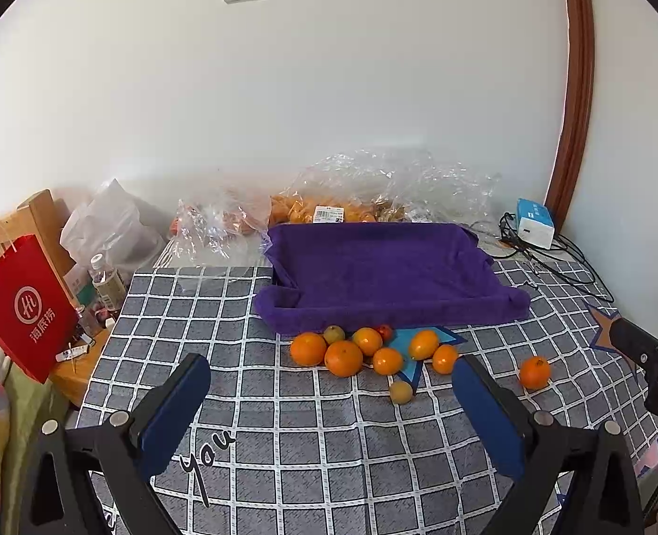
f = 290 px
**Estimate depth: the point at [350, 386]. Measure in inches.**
about 11.4in

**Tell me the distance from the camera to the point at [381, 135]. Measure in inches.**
about 22.3in

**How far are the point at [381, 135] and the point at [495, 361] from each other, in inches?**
about 19.2in

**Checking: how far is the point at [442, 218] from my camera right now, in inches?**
about 21.8in

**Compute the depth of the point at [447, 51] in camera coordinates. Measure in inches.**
about 17.9in

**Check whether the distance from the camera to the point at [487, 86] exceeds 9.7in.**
yep

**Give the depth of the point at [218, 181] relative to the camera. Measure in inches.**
about 23.9in

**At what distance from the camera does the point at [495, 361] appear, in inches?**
about 12.1in

